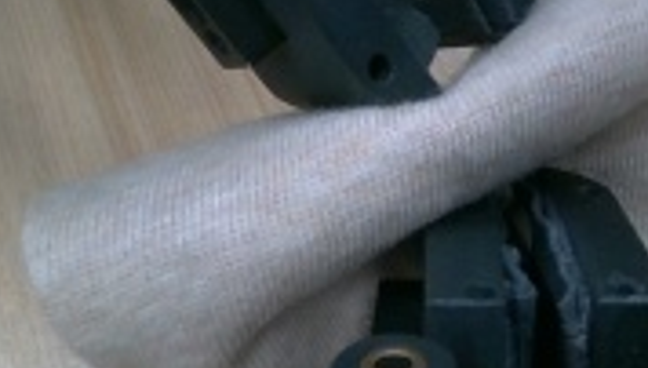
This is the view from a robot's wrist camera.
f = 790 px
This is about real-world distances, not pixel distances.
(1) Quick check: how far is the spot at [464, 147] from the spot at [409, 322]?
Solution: approximately 0.7 inches
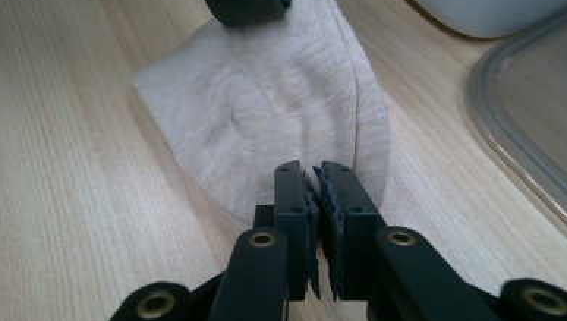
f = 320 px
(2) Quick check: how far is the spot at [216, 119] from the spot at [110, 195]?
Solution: approximately 2.2 inches
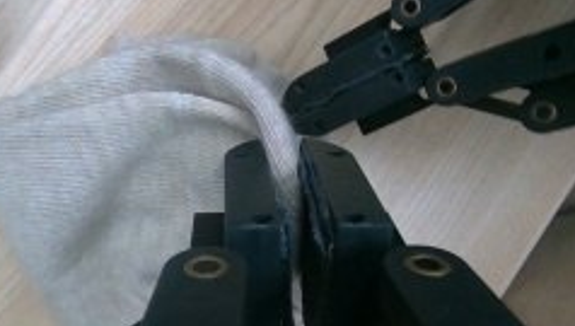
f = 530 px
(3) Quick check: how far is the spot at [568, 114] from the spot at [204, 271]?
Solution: approximately 3.6 inches
